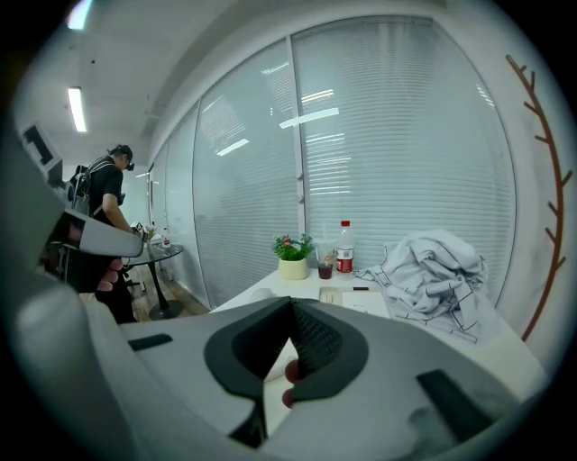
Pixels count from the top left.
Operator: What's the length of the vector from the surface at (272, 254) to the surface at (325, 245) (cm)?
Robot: Roughly 36 cm
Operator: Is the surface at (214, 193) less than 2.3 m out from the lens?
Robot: Yes
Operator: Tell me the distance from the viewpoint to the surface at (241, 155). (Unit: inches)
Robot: Roughly 31 in
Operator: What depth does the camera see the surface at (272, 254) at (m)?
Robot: Roughly 0.75 m
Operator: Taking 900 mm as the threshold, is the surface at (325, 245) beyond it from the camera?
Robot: No
